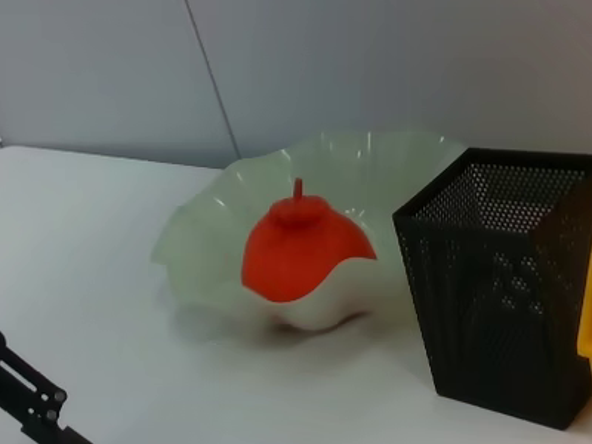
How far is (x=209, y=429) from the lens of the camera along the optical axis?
0.497m

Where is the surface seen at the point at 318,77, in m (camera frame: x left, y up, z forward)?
(-0.018, 0.115, 0.720)

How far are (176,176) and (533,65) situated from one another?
0.364 meters

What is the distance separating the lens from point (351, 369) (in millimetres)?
511

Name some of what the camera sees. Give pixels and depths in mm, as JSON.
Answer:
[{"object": "fruit plate", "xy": [212, 231], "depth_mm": 632}, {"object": "orange", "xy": [305, 246], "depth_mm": 538}]

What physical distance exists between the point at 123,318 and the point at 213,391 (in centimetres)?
13.2

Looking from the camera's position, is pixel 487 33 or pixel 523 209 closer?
pixel 523 209

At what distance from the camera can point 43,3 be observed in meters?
0.890

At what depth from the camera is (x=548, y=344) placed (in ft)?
1.335

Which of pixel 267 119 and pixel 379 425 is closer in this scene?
pixel 379 425

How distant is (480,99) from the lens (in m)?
0.639

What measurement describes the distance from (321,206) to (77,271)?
263 millimetres

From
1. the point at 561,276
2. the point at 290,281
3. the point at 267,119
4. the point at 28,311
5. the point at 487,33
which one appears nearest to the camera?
the point at 561,276

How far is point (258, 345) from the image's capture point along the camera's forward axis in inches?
21.89

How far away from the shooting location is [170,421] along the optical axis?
1.682 feet

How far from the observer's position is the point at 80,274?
0.714 meters

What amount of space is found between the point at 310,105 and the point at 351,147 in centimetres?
9.9

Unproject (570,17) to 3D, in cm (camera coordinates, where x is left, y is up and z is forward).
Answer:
(-16.7, 12.5, 56.7)
